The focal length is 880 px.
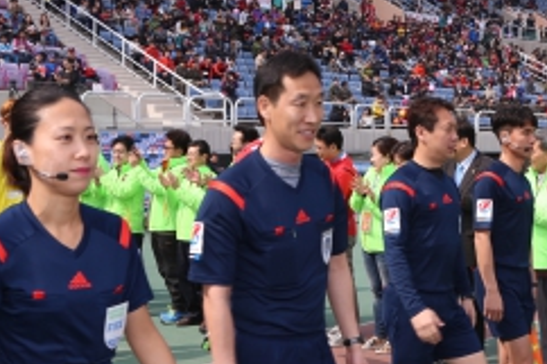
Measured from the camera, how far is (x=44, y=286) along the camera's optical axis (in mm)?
2419

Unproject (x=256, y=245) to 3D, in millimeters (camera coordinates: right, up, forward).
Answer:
(-54, -217, 3044)

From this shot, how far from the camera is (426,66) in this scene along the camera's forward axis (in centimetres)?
2941

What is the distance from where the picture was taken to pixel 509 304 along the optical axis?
15.6 feet

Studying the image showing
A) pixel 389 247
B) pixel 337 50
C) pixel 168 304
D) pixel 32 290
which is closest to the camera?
pixel 32 290

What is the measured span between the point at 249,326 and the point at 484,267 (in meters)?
2.00

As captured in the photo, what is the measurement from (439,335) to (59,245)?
6.52ft

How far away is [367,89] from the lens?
2523 cm

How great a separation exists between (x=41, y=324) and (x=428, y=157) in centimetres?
240

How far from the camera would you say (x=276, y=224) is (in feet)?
10.0

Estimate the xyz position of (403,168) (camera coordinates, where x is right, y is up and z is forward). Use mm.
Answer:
(639, 68, 4324)

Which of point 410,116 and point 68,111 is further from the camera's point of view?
point 410,116

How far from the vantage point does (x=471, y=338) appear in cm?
422

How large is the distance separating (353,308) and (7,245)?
4.79 feet

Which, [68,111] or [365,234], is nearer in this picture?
[68,111]

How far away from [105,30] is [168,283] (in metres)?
14.0

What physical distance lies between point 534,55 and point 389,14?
277 inches

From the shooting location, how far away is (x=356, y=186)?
8222 mm

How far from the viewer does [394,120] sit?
22.4m

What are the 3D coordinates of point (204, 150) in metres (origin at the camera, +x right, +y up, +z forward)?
(-0.66, 0.30, 8.97)

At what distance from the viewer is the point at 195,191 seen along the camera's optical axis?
8418 millimetres

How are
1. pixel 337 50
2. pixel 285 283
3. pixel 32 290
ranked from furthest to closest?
pixel 337 50, pixel 285 283, pixel 32 290

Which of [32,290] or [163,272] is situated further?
[163,272]
